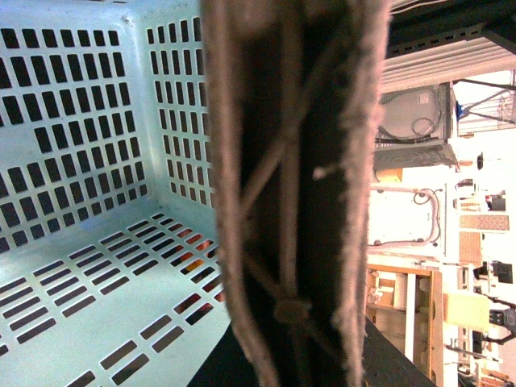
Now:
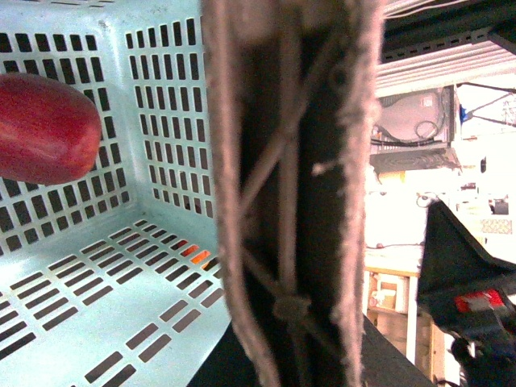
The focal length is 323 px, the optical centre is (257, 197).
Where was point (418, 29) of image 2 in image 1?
[412, 26]
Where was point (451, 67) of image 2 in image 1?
[447, 64]
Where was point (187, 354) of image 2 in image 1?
on the gripper
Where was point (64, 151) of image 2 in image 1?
moved
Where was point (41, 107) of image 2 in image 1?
moved
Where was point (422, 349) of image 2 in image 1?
on the gripper
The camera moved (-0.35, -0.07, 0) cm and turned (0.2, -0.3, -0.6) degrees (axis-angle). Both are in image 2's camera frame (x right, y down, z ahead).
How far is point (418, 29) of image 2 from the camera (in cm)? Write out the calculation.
Same point in image 1: (412, 26)
Lens distortion: small
Corrected for the turn = (412, 26) rotated by (-0.2, 0.3, 0.6) degrees = (416, 29)
Disparity in x = 416 − 418 = -2 px, too small to triangulate
Depth ≈ 66.3 cm
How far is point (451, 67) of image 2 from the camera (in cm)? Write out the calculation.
Same point in image 1: (447, 64)
Lens distortion: small
Corrected for the turn = (447, 64) rotated by (-0.2, 0.3, 0.6) degrees = (450, 67)
Disparity in x = 450 − 451 = -1 px, too small to triangulate
Depth ≈ 71.4 cm
